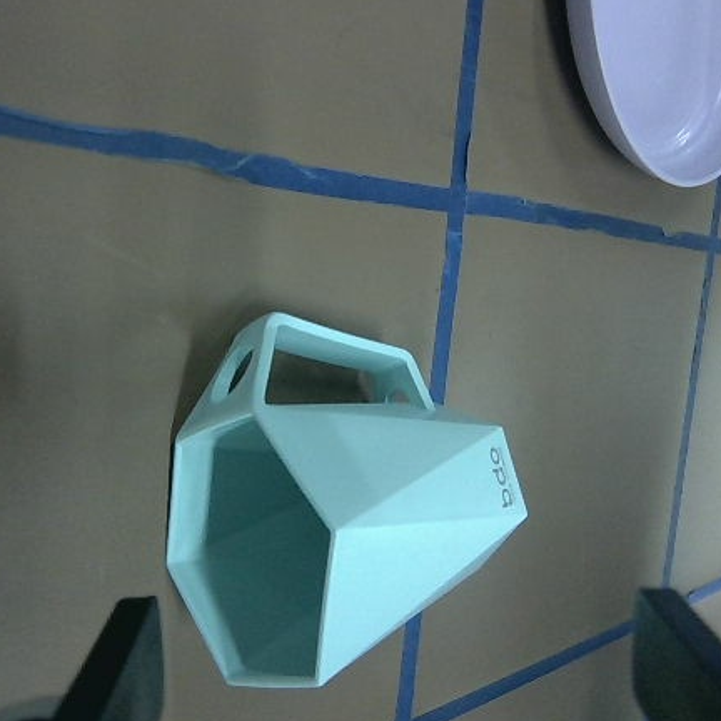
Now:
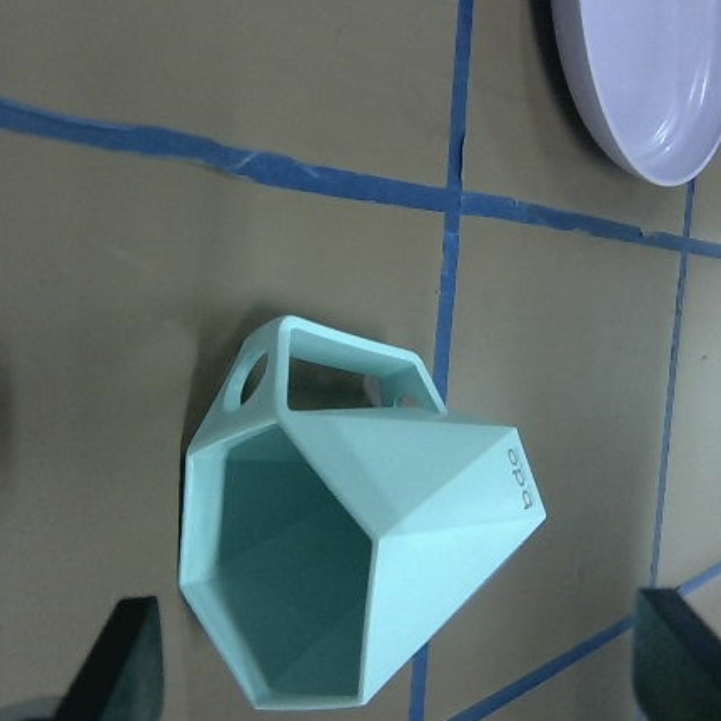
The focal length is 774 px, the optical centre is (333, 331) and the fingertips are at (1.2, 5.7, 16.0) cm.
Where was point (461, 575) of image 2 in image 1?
[428, 568]
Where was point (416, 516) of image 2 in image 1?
[381, 510]
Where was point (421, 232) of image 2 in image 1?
[422, 232]
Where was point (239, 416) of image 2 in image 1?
[223, 407]
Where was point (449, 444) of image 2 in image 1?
[425, 442]
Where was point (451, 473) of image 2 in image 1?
[421, 470]
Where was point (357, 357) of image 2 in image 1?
[347, 353]
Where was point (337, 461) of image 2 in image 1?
[306, 454]
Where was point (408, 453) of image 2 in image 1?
[378, 449]
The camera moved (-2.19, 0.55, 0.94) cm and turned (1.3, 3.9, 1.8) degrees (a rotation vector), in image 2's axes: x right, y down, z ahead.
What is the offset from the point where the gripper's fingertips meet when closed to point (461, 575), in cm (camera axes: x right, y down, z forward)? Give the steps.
In image 1: (428, 568)
Lens distortion: small
With the camera's turn undone = (428, 568) rotated by (-1.3, -3.9, -1.8) degrees = (383, 583)
Parallax in x = 383 - 461 = -78 px
Pixels from centre = 383 - 333 = 50 px
Depth = (focal length * move right - pixels from centre * move ahead) / parallax = (774 * (-2.19) - 50 * 0.94) / (-78) = (-1695.06 - 47) / (-78) = -1742.06 / (-78) = 22.3 cm
Right of the camera = (x - centre x) * depth / focal length = (461 - 333) * 22.3 / 774 = 3.7 cm
Down from the camera = (y - centre y) * depth / focal length = (575 - 331) * 22.3 / 774 = 7.0 cm
Offset = (right, down, depth) - fingertips = (3.7, 7.0, 22.3) - (1.2, 5.7, 16.0) = (2.5, 1.3, 6.3) cm
If I closed now, would that point be between the fingertips? no
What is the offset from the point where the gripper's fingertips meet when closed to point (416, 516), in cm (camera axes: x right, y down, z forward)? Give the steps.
In image 1: (381, 510)
Lens distortion: small
With the camera's turn undone = (381, 510) rotated by (-1.3, -3.9, -1.8) degrees = (334, 527)
Parallax in x = 334 - 416 = -82 px
Pixels from centre = 334 - 333 = 1 px
Depth = (focal length * move right - pixels from centre * move ahead) / parallax = (774 * (-2.19) - 1 * 0.94) / (-82) = (-1695.06 - 0.94) / (-82) = -1696 / (-82) = 20.7 cm
Right of the camera = (x - centre x) * depth / focal length = (416 - 333) * 20.7 / 774 = 2.2 cm
Down from the camera = (y - centre y) * depth / focal length = (516 - 331) * 20.7 / 774 = 4.9 cm
Offset = (right, down, depth) - fingertips = (2.2, 4.9, 20.7) - (1.2, 5.7, 16.0) = (1.0, -0.8, 4.7) cm
If I closed now, would that point be between the fingertips? no
